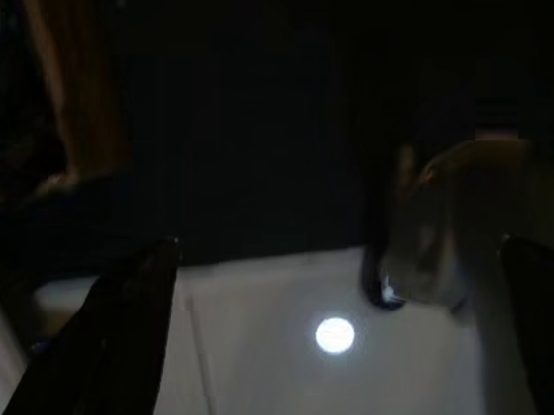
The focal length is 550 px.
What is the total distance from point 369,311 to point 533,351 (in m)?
0.58

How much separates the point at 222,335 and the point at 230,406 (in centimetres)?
10.1

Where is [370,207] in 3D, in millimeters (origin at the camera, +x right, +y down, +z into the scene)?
(106, 0, 615)

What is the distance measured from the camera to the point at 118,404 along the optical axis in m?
0.08

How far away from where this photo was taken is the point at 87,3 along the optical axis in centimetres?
54.4

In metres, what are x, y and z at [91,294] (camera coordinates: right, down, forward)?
(-0.030, 0.014, 0.091)

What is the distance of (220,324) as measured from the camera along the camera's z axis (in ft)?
2.28

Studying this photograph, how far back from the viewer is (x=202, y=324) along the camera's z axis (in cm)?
69.6

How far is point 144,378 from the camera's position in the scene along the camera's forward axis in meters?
0.09

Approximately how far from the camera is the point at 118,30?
1.934 feet

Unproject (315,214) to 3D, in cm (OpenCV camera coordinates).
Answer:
(4.5, 0.7, 62.1)

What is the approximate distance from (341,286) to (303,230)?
0.09 metres

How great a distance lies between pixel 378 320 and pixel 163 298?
0.59 m

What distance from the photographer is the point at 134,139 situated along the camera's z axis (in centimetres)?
61.4

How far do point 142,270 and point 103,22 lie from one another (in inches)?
21.93

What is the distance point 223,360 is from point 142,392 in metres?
0.64

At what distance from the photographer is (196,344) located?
2.302 ft

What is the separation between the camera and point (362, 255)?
652mm
